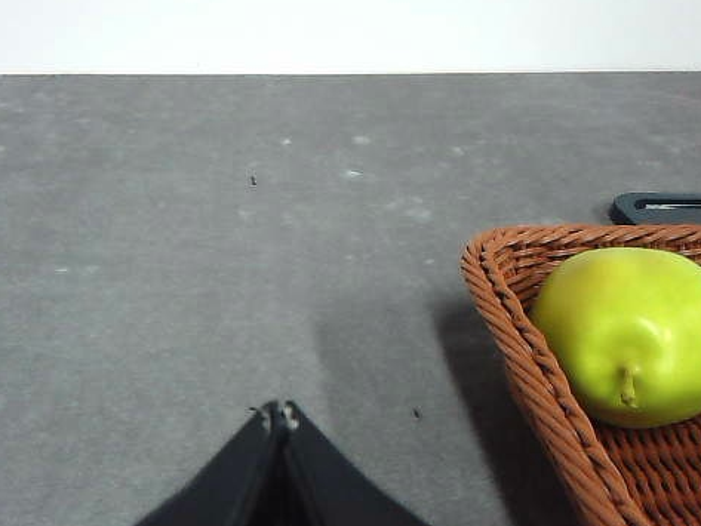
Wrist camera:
**Looking at a transparency of this image from its reverse side, is the green pear to the right or left?**
left

**If each half of the frame held a separate inventory, which half's inventory, right or left, would be missing the brown wicker basket at pixel <535, 362>?**
left

